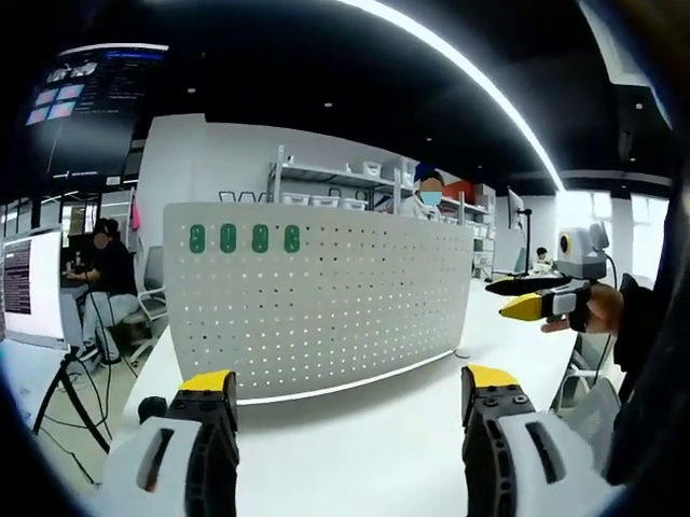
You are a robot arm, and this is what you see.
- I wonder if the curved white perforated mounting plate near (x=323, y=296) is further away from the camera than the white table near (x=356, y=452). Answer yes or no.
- yes
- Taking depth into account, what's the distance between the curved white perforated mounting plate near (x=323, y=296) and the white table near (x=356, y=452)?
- 276 millimetres
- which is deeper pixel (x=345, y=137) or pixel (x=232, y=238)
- pixel (x=345, y=137)
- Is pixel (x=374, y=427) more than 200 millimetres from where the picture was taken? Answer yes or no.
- yes
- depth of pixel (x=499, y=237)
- 4459 millimetres
